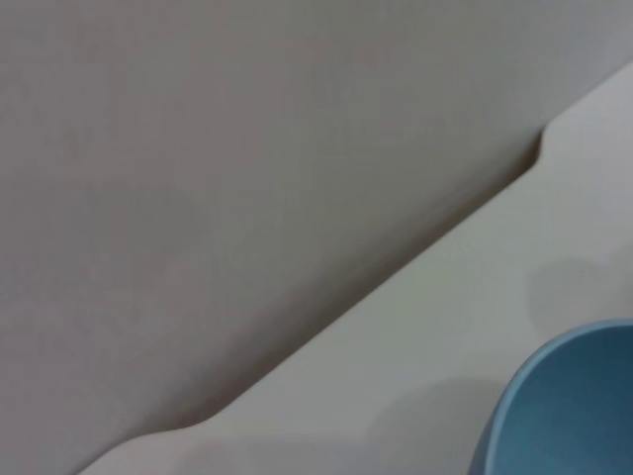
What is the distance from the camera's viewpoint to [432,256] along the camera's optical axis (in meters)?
0.417

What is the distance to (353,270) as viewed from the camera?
425 mm

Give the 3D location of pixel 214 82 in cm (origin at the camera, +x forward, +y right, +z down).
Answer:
(25.4, -4.0, -6.6)

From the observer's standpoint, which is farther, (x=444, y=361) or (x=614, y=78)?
(x=614, y=78)

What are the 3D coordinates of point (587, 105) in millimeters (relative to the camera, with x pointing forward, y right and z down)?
(509, 233, -113)

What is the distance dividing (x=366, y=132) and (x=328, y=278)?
0.111 metres

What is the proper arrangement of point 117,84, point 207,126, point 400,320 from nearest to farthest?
point 117,84 → point 207,126 → point 400,320

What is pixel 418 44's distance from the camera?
32.8 centimetres

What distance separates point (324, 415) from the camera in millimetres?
346

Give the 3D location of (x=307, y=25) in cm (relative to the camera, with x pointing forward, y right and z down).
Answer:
(26.8, -0.1, -9.5)

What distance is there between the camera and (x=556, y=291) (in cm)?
38.7

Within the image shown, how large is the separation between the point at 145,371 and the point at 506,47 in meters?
0.298

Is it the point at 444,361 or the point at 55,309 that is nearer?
the point at 55,309

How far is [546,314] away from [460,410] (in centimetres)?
8.7

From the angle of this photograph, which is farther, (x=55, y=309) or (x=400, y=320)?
(x=400, y=320)

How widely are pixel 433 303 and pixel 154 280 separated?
182 millimetres

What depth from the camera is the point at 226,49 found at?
0.248m

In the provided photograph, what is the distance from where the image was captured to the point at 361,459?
1.074ft

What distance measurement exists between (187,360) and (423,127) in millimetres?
204

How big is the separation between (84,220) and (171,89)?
0.215ft

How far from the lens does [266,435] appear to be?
1.119 feet

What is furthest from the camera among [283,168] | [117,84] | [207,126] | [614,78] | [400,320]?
[614,78]

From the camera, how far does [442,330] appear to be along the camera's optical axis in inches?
14.82
